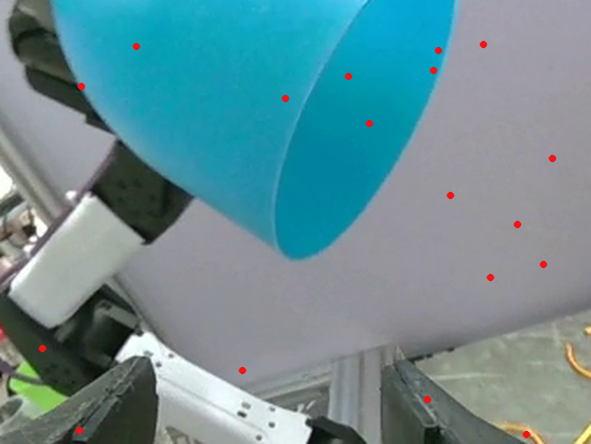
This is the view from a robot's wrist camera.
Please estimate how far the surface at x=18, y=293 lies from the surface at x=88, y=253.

They're about 3.4 inches apart.

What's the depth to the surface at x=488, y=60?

Maybe 28.7 inches.

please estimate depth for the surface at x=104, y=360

It's roughly 23.9 inches from the lens.

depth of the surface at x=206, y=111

Looks like 6.2 inches.

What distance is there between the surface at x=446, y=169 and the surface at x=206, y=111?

~26.3 inches

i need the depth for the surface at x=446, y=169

I'd say 31.3 inches.

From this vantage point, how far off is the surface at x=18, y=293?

Estimated at 22.1 inches.

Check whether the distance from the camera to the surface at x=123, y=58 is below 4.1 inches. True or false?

false

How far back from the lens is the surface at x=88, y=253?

20.6 inches, roughly.

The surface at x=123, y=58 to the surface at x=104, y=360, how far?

I get 19.0 inches.

